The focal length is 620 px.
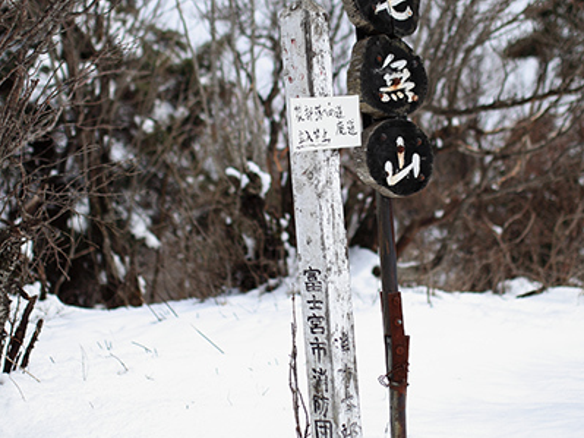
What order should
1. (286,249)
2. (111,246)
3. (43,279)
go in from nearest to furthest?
1. (43,279)
2. (286,249)
3. (111,246)

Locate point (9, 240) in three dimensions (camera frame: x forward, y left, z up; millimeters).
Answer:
(3361, 1480, -106)

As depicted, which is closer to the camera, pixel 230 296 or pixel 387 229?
pixel 387 229

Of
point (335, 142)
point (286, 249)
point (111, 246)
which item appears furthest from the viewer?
point (111, 246)

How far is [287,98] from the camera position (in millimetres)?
2434

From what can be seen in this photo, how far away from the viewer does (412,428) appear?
3185 millimetres

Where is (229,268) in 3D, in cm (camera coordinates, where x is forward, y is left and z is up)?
(765, 75, -59)

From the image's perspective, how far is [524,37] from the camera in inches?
386

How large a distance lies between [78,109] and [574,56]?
23.3 feet

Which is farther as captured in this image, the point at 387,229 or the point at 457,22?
the point at 457,22

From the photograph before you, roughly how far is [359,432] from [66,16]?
2.29 metres

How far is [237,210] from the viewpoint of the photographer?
7500 millimetres

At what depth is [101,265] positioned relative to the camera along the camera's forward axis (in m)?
10.0

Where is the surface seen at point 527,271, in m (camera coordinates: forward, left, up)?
(11.35, -4.35, -0.96)

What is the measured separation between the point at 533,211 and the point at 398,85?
10230 mm

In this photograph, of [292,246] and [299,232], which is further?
[292,246]

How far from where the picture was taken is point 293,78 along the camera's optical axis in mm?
2434

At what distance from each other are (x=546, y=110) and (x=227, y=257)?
4.79m

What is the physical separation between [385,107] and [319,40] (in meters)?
0.38

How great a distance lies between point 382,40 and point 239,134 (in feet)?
17.8

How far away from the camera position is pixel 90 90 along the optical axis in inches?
324

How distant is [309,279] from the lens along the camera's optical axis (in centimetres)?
249

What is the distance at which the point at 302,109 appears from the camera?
2365 mm
